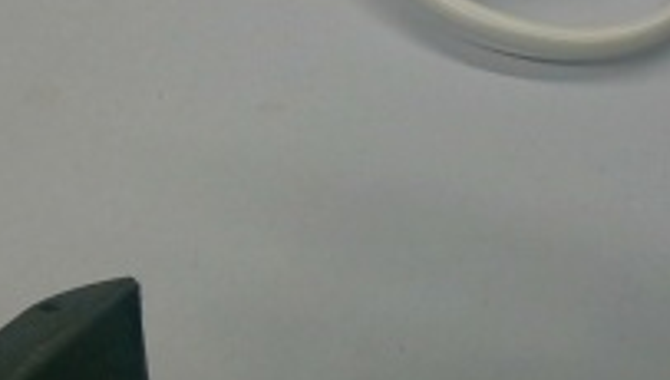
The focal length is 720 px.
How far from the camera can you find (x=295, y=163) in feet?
0.556

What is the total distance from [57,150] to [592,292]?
12.8 centimetres

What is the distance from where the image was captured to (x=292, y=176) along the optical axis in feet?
0.550

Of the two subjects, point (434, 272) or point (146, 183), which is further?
point (146, 183)

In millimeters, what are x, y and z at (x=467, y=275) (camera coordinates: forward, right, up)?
(148, 28, -18)

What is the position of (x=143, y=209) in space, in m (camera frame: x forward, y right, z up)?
(0.168, -0.042, -0.005)

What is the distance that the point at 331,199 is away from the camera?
0.163 m

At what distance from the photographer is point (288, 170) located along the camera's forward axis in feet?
0.554

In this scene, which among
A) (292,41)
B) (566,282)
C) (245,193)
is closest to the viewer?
(566,282)

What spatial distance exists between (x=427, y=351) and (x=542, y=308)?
25 millimetres

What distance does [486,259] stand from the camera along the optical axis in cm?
14.9

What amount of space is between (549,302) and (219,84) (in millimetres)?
97

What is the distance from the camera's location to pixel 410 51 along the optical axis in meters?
0.184

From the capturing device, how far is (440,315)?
144 mm

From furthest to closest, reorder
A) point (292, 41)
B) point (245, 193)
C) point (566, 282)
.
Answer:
point (292, 41), point (245, 193), point (566, 282)

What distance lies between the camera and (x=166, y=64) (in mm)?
192

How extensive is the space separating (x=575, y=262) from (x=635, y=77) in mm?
54

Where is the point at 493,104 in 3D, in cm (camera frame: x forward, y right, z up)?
(17.2, 3.8, 2.0)

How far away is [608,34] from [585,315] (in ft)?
0.228

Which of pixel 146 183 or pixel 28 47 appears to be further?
pixel 28 47

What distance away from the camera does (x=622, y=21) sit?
18.0 centimetres

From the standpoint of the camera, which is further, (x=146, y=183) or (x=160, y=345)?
(x=146, y=183)
